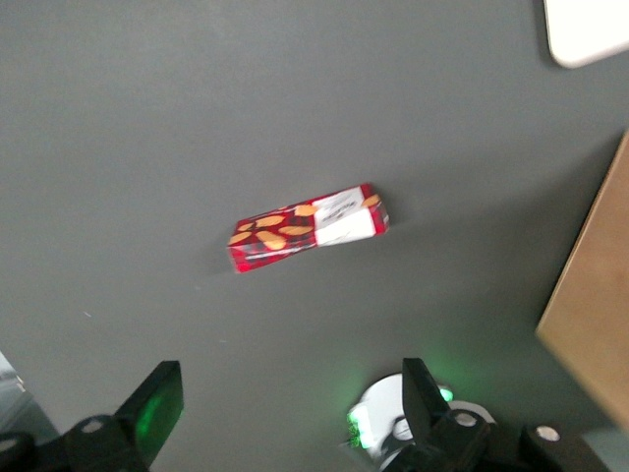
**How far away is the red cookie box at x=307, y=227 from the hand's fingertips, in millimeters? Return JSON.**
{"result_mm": 361}

